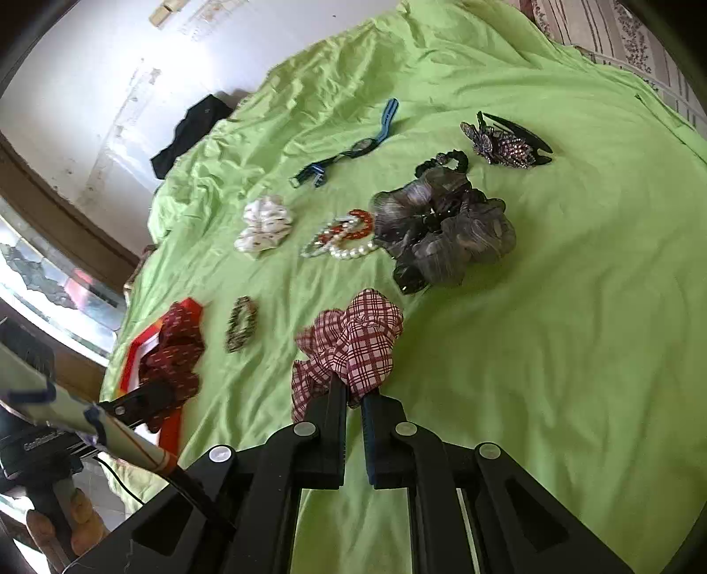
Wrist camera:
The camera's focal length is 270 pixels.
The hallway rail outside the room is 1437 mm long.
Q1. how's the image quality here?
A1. a bit soft, but well lit

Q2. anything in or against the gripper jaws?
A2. a checked fabric scrunchie at the tips

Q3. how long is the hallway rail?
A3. The hallway rail is 1437 mm long.

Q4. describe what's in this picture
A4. A black gripper reaches over a bright green sheet scattered with scrunchies, beaded bracelets, a hair clip and a watch-like strap.

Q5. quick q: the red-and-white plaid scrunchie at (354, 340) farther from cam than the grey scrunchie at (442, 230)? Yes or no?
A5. no

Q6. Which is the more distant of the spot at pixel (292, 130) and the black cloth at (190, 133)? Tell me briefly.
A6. The black cloth at (190, 133).

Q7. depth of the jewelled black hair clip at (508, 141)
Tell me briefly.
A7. About 0.180 meters.

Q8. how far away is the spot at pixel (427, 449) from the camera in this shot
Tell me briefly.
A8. Around 0.064 meters.

